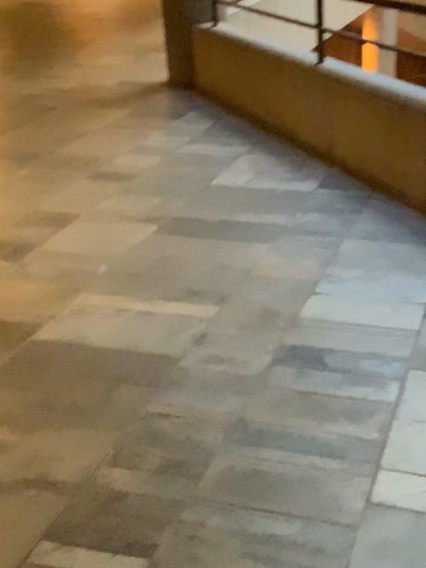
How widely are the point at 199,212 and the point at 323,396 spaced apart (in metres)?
1.77

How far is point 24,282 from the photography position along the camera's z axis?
142 inches

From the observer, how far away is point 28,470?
2.44 m

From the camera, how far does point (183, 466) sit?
2412 millimetres

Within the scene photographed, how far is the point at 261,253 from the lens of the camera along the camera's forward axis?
375 cm

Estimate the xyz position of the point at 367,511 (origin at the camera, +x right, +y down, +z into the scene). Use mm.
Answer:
(393, 575, 2196)

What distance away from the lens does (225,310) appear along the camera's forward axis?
10.7 feet

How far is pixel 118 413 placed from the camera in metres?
2.67

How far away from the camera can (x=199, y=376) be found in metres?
2.84

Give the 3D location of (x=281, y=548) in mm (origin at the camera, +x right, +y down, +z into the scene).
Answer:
(166, 635, 2096)

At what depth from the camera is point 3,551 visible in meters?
2.15

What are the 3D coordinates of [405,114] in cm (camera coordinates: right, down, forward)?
(95, -84, 427)

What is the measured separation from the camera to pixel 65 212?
4.36 m
